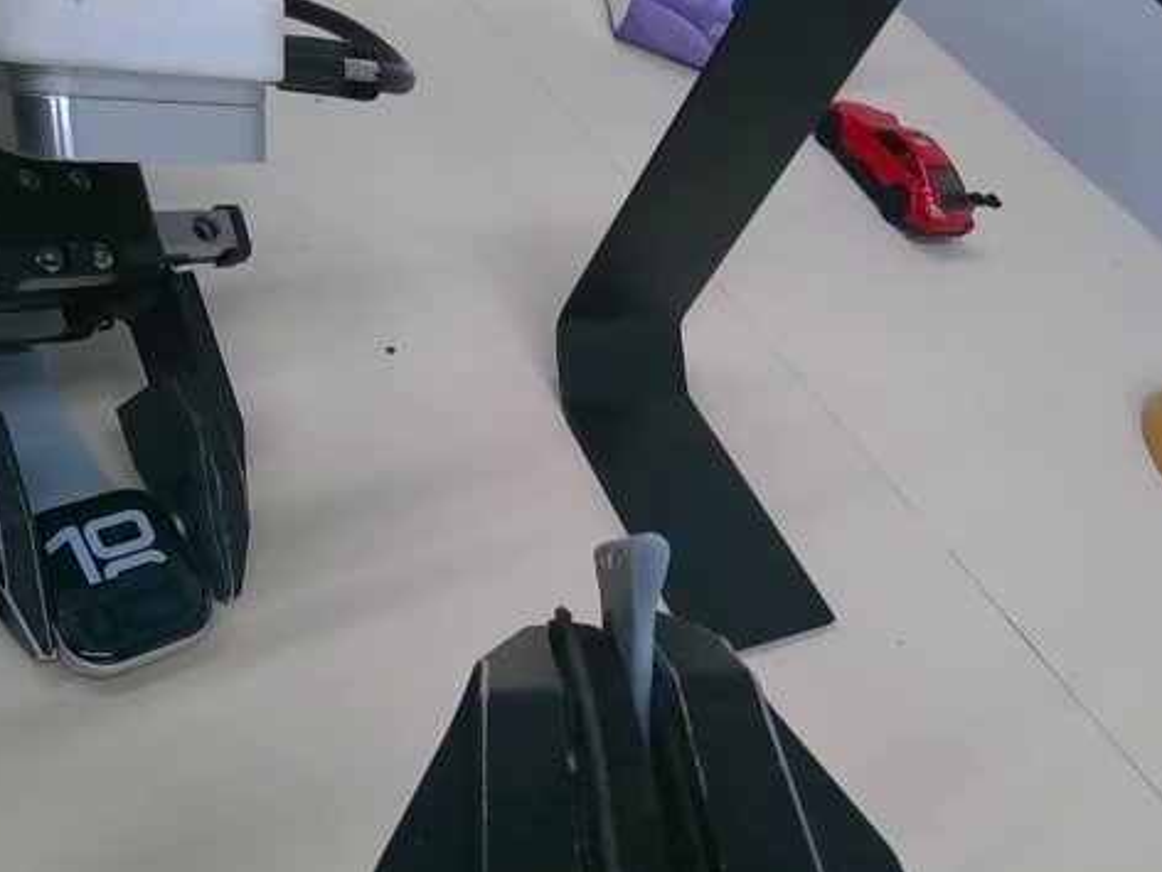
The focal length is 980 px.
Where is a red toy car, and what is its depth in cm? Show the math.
Pixel: (899, 166)
Edges: (876, 200), (932, 138)
Size in pixels = √((932 - 876)² + (200 - 138)²) = 84 px
Actual size ≈ 4.2 cm
Depth = focal length · actual size / size in pixels = 980 · 4.2 / 84 = 49.0 cm
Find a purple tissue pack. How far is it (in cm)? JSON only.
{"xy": [670, 6], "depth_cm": 46.3}
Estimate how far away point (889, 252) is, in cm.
44.8
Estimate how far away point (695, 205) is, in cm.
27.0
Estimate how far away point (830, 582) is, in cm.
29.7
